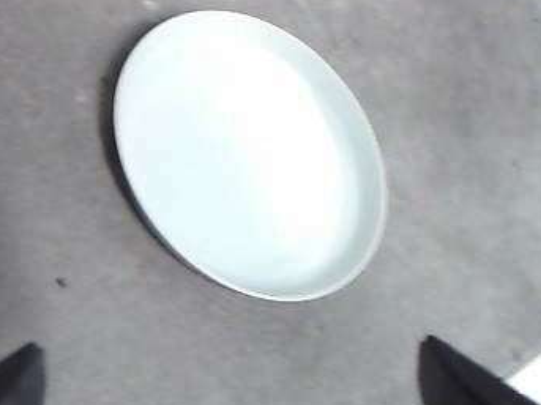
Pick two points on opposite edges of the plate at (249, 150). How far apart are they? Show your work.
Real size ≈ 19.1 cm
Edge pixels: (135, 44), (362, 270)
Apparent size = √((362 − 135)² + (270 − 44)²) = 320 px
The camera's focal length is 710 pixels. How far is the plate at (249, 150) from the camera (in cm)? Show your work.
Distance from the camera = focal length × real size ÷ apparent size = 710 × 19.1 ÷ 320 = 42.4 cm
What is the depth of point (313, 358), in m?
0.410
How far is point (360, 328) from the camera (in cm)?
43.6
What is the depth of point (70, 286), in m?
0.352
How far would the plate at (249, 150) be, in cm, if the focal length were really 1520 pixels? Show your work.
Distance from the camera = focal length × real size ÷ apparent size = 1520 × 19.1 ÷ 320 = 90.7 cm
